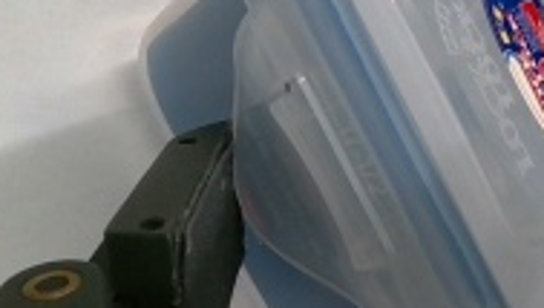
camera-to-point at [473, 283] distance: 0.080 m
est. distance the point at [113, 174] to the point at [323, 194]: 0.049 m
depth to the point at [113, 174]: 0.117 m
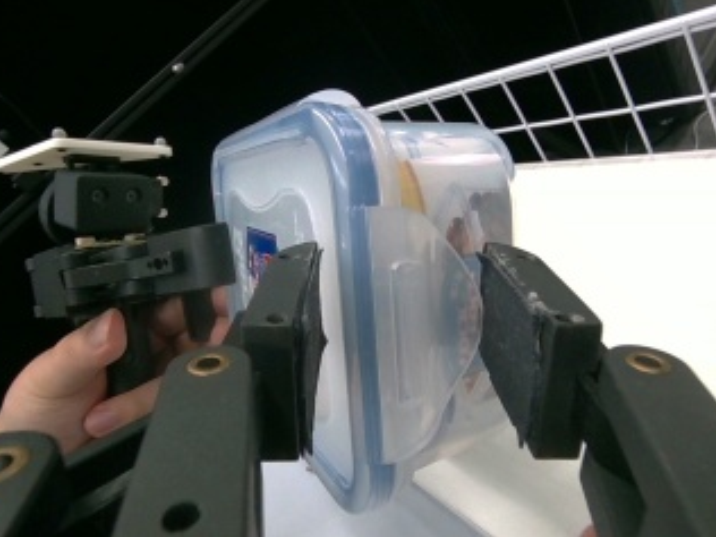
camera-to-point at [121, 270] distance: 0.193 m
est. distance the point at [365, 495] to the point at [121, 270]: 0.133 m
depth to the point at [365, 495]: 0.113 m
